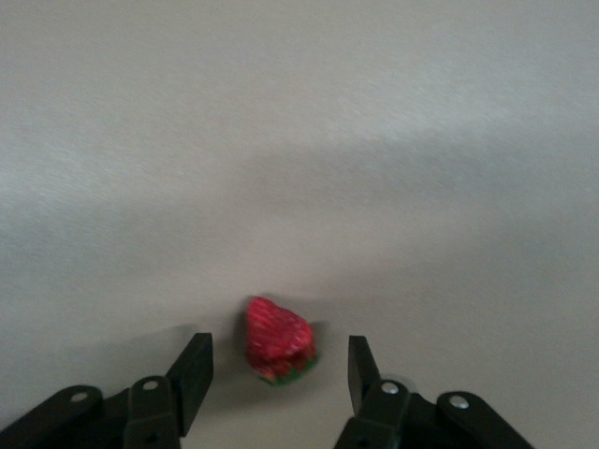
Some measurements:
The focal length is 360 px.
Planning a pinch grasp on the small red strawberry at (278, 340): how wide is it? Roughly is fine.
About 3cm.
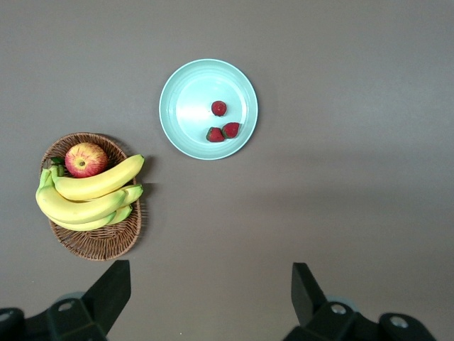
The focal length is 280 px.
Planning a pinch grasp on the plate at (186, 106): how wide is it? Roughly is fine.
About 20cm.
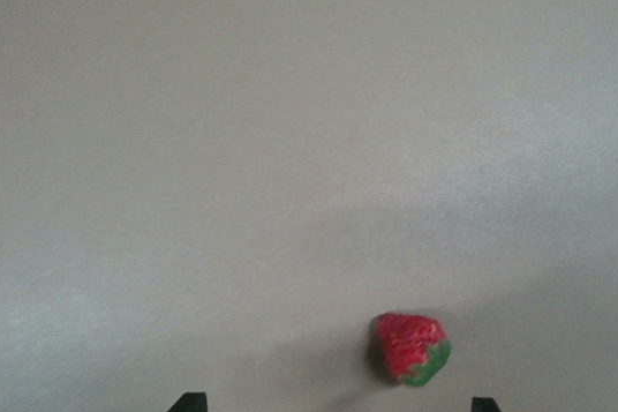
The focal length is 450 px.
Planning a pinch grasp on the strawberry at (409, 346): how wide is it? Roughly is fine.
About 3cm.
